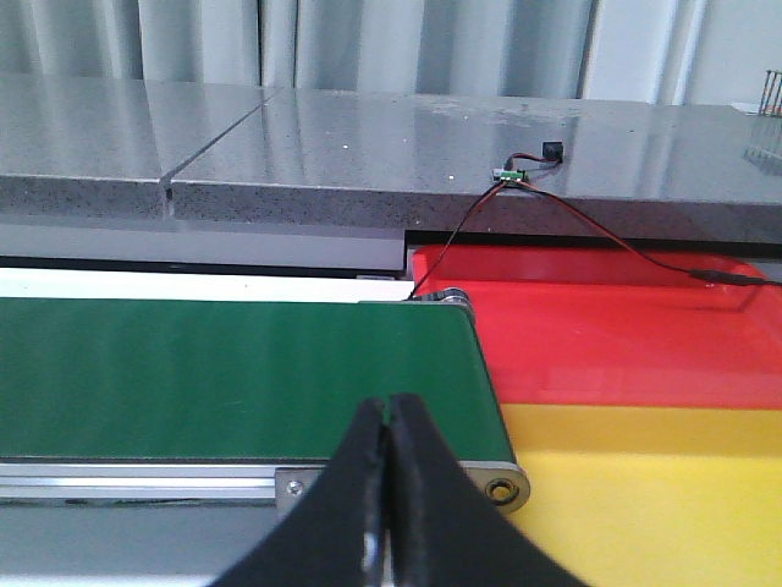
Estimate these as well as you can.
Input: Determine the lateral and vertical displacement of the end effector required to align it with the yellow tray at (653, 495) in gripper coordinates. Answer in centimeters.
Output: Right by 14.8 cm and down by 16.7 cm.
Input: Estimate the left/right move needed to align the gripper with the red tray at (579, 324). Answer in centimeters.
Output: Right by 16.1 cm.
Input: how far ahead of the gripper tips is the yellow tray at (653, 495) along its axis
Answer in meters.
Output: 0.185 m.
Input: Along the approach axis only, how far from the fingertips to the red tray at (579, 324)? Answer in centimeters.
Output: 38.0 cm.
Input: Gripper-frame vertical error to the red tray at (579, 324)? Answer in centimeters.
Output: Down by 15.0 cm.
